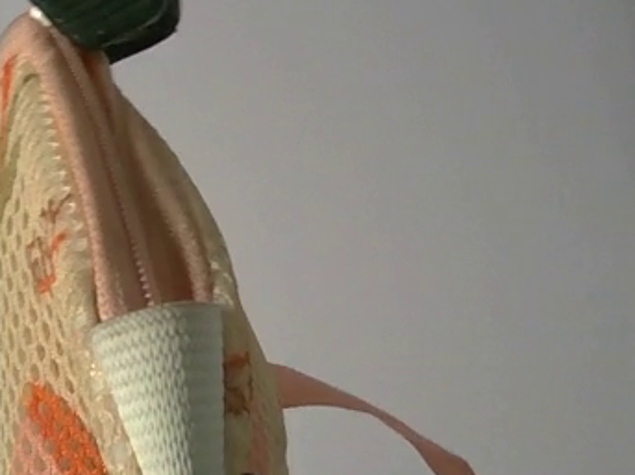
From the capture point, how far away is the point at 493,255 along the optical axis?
0.666m

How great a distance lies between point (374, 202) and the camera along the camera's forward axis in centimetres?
67.2

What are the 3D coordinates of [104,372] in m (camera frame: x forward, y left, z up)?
(0.077, 0.021, -0.013)

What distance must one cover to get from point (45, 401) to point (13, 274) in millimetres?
21

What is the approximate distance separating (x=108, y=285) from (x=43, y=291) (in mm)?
23

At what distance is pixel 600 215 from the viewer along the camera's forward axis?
2.216ft

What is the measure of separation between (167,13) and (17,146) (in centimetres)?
3.0

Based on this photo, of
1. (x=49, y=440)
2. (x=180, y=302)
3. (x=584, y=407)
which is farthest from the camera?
(x=584, y=407)

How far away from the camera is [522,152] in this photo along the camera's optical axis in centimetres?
68.5

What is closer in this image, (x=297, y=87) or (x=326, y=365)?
(x=326, y=365)

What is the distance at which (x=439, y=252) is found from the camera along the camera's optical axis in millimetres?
665

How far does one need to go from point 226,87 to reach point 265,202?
0.356 ft

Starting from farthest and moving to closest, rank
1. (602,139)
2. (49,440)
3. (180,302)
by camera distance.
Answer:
(602,139) > (49,440) > (180,302)

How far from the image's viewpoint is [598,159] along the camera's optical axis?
0.685 m

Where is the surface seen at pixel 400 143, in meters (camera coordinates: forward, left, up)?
(0.684, -0.065, 0.078)

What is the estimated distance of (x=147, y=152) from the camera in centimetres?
10.2

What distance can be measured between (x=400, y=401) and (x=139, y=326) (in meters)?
0.580

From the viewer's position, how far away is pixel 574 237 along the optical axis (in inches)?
26.41

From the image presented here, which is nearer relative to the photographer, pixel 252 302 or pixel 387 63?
pixel 252 302

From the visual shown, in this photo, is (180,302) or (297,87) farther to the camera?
(297,87)

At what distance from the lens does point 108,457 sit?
0.077 metres

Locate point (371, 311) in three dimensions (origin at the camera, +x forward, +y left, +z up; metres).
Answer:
(0.653, -0.039, -0.058)

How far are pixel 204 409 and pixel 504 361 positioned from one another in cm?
59.7
